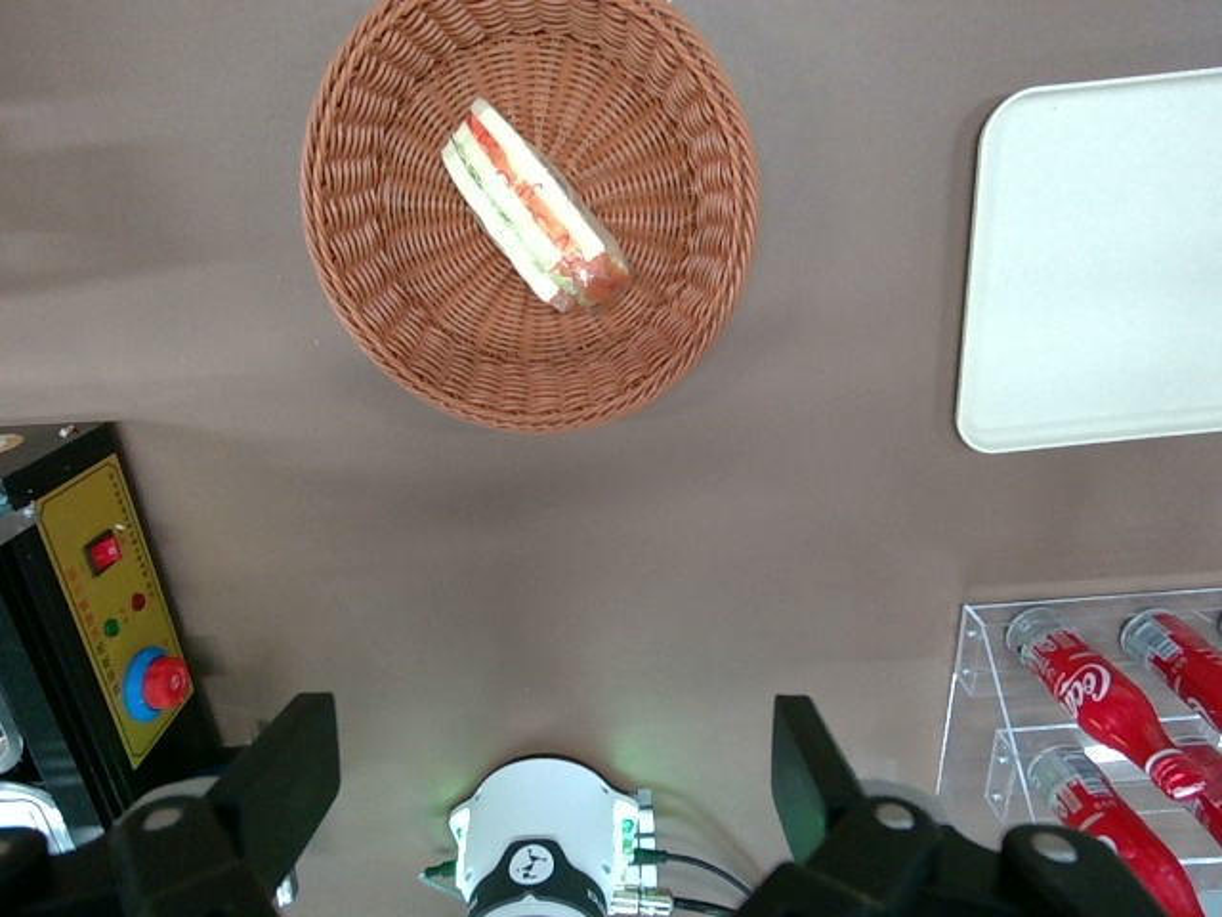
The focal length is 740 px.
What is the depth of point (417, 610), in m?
0.653
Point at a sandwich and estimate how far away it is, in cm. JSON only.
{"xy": [535, 207], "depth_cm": 42.9}
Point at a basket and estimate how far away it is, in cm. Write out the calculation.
Location: (382, 287)
Edges: (304, 215), (757, 215)
Size in pixels = 757 - 304 = 453 px
Actual size ≈ 29.0 cm
Depth = focal length · actual size / size in pixels = 740 · 29.0 / 453 = 47.4 cm
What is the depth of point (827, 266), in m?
0.543
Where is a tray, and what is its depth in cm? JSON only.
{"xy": [1098, 268], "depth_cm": 54.7}
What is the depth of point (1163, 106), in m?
0.505
